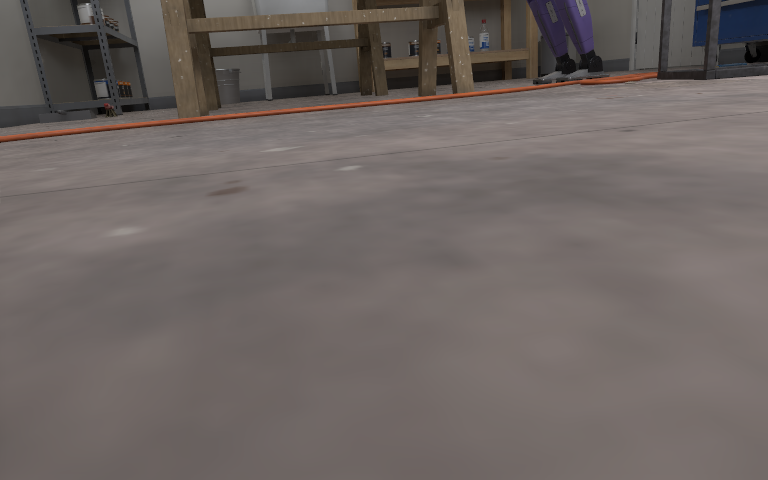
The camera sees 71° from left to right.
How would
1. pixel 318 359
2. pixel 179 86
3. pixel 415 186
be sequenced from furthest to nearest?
pixel 179 86 → pixel 415 186 → pixel 318 359

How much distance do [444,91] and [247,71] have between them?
2503mm

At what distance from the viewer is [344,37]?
4.625 metres

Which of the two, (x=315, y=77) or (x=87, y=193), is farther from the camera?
(x=315, y=77)

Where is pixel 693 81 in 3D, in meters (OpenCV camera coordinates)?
(0.835, -0.427, 1.447)

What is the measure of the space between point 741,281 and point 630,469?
0.311 ft

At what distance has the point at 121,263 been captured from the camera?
218 mm

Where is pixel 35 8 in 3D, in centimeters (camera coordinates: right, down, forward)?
(-210.3, -139.7, 323.8)

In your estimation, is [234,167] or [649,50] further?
[649,50]

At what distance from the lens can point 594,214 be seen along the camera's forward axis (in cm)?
23.3

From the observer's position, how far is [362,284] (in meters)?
0.174

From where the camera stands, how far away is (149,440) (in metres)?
0.103

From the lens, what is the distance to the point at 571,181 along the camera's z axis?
0.999 feet

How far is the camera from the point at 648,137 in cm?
45.5

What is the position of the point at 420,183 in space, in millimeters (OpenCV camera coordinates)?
(23, -35, 335)

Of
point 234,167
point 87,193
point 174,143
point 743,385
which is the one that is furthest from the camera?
point 174,143

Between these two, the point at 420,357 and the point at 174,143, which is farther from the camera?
the point at 174,143

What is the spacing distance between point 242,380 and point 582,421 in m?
0.072

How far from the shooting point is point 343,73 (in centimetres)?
469.9

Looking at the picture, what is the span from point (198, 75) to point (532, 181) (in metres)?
1.781

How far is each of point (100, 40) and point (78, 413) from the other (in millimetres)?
3642

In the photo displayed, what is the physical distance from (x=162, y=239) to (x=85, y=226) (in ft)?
0.236

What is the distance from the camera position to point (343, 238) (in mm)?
228
